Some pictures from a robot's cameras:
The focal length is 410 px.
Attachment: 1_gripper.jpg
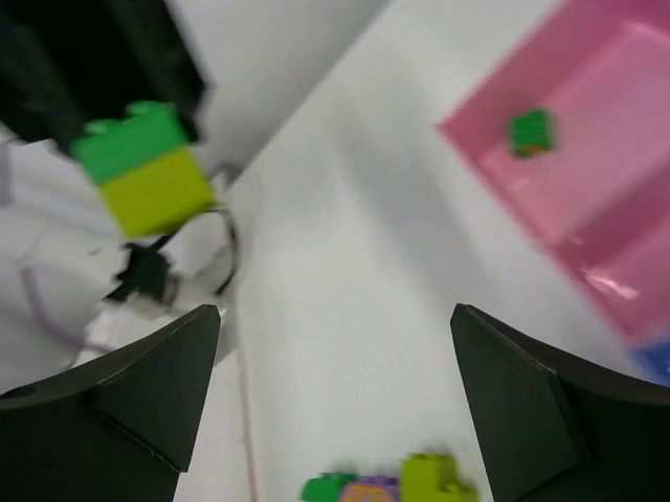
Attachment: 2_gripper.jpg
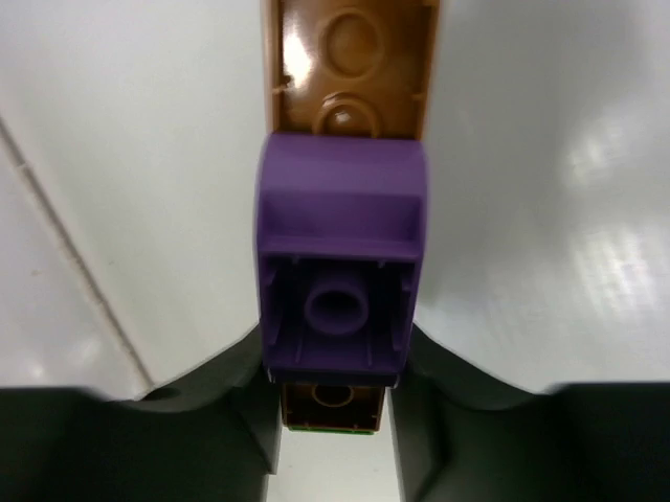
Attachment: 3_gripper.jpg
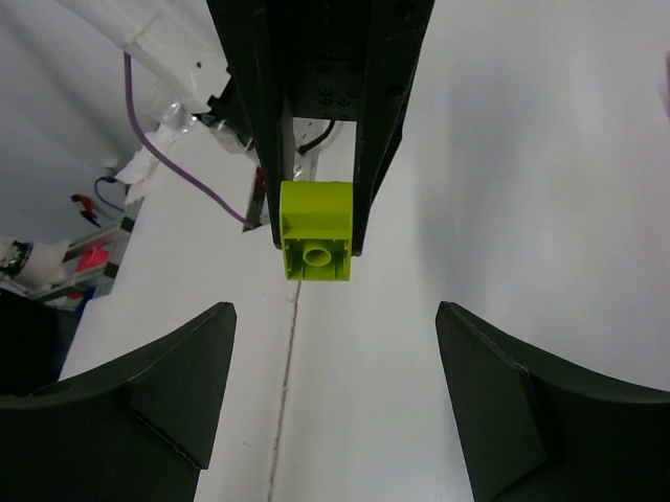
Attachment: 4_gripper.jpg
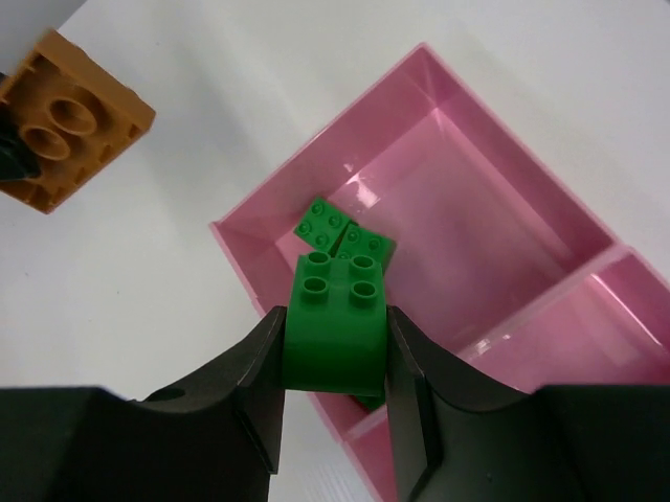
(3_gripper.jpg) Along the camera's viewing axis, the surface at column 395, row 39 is 15.5 cm out.
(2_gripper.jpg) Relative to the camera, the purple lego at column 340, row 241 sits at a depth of 7.7 cm.
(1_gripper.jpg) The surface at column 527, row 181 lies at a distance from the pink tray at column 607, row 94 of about 8.7 cm.
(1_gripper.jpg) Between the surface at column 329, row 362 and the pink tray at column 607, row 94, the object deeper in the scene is the surface at column 329, row 362.
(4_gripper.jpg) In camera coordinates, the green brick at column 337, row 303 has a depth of 13.5 cm.
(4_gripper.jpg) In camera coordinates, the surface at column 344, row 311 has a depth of 13.2 cm.
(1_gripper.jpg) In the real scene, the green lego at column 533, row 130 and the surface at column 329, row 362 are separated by 29.5 cm, point to point.
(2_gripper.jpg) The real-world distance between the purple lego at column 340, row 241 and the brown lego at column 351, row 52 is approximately 3.5 cm.
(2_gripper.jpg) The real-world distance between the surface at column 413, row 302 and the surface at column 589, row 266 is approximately 9.9 cm.
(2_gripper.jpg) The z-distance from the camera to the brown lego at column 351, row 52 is 7.6 cm.
